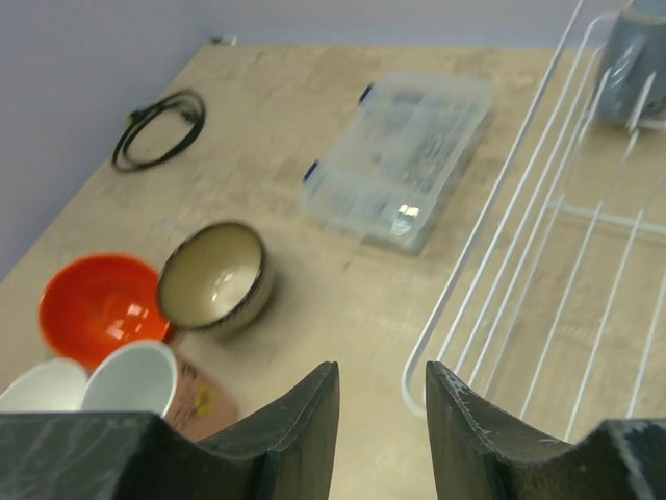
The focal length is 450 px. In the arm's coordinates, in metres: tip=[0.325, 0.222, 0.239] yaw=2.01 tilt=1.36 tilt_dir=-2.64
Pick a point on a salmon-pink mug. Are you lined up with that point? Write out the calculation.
Salmon-pink mug: at (145, 379)
Where the gripper would land if it went straight down: (477, 478)
Gap right in the image ≈ -0.237 m
Gap up in the image ≈ 0.071 m
Image right, in the arm's axes = (cos(yaw), sin(yaw)) = (cos(2.01), sin(2.01)) = (-0.425, 0.905)
Image up, in the arm's axes = (-sin(yaw), cos(yaw)) = (-0.905, -0.425)
Move = gap right × image right + gap up × image up = -0.237 × (-0.425, 0.905) + 0.071 × (-0.905, -0.425) = (0.036, -0.245) m
Target = tip + move = (0.325, 0.222) + (0.036, -0.245) = (0.361, -0.023) m
Distance to move = √(0.036² + (-0.245)²) = 0.248 m
Lined up (within 0.02 m)? 0.248 ≥ 0.02, so no
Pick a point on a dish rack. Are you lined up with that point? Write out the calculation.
Dish rack: at (629, 304)
Where the gripper would land if it went straight down: (477, 478)
Gap right in the image ≈ 0.133 m
Gap up in the image ≈ 0.113 m
Image right, in the arm's axes = (cos(yaw), sin(yaw)) = (cos(2.01), sin(2.01)) = (-0.425, 0.905)
Image up, in the arm's axes = (-sin(yaw), cos(yaw)) = (-0.905, -0.425)
Move = gap right × image right + gap up × image up = 0.133 × (-0.425, 0.905) + 0.113 × (-0.905, -0.425) = (-0.159, 0.072) m
Target = tip + move = (0.325, 0.222) + (-0.159, 0.072) = (0.166, 0.294) m
Distance to move = √((-0.159)² + 0.072²) = 0.175 m
Lined up (within 0.02 m)? 0.175 ≥ 0.02, so no
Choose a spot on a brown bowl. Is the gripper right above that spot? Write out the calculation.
Brown bowl: at (215, 278)
Where the gripper would land if it went straight down: (477, 478)
Gap right in the image ≈ -0.238 m
Gap up in the image ≈ 0.195 m
Image right, in the arm's axes = (cos(yaw), sin(yaw)) = (cos(2.01), sin(2.01)) = (-0.425, 0.905)
Image up, in the arm's axes = (-sin(yaw), cos(yaw)) = (-0.905, -0.425)
Move = gap right × image right + gap up × image up = -0.238 × (-0.425, 0.905) + 0.195 × (-0.905, -0.425) = (-0.075, -0.298) m
Target = tip + move = (0.325, 0.222) + (-0.075, -0.298) = (0.250, -0.076) m
Distance to move = √((-0.075)² + (-0.298)²) = 0.307 m
Lined up (within 0.02 m)? 0.307 ≥ 0.02, so no
